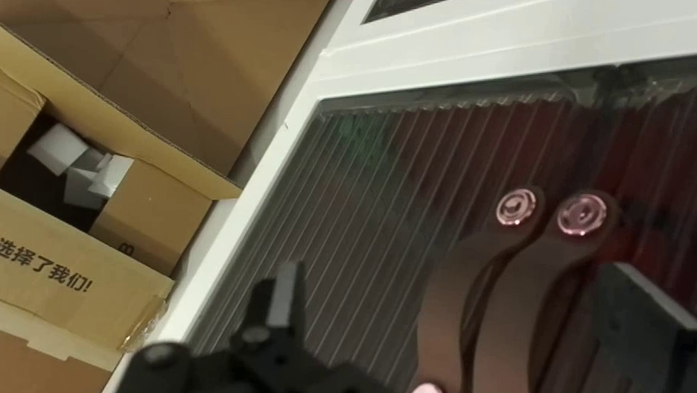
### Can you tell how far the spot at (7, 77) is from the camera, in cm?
86.9

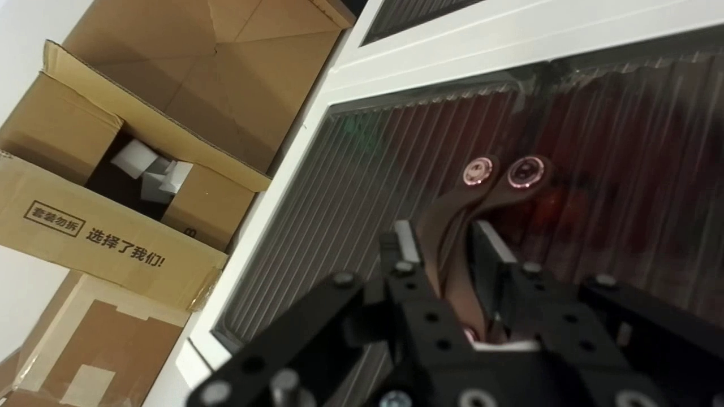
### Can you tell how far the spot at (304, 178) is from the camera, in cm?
30.4

